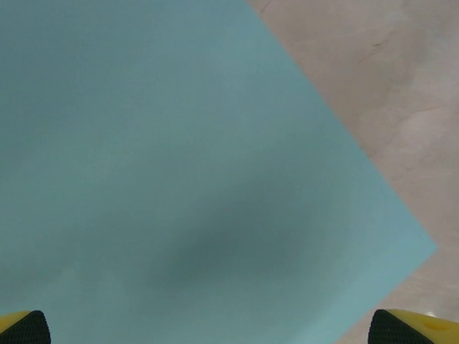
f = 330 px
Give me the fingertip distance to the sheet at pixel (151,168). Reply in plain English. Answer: Estimated at 5.7 cm.
